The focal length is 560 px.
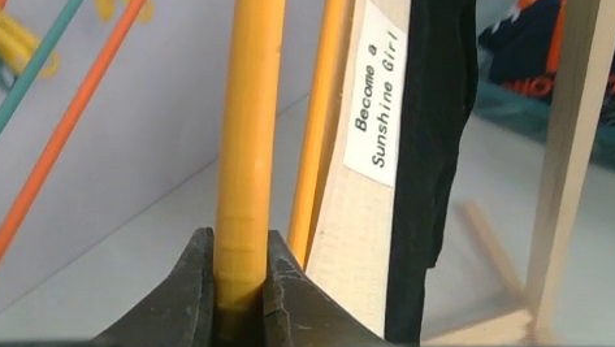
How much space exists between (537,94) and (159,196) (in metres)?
0.466

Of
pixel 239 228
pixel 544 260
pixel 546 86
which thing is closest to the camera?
pixel 239 228

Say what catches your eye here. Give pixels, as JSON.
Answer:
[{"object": "yellow hanger", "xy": [255, 82]}]

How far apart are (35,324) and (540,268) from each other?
0.557 metres

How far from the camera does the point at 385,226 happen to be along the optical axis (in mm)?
198

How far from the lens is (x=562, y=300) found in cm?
54.1

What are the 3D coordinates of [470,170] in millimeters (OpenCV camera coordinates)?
(181, -3, 655)

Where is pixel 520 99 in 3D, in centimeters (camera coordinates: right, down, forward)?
(21.9, -7.7, 60.4)

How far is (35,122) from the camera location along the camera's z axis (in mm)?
566

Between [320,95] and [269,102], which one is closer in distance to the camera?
[269,102]

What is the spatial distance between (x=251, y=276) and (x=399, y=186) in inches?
5.27

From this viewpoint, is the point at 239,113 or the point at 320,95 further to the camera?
the point at 320,95

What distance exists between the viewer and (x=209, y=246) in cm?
12.6

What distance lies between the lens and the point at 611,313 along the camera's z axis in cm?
52.6

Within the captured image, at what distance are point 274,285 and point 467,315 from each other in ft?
1.588

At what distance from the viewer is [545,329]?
514mm

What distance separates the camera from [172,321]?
0.277ft

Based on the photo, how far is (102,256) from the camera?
693 mm
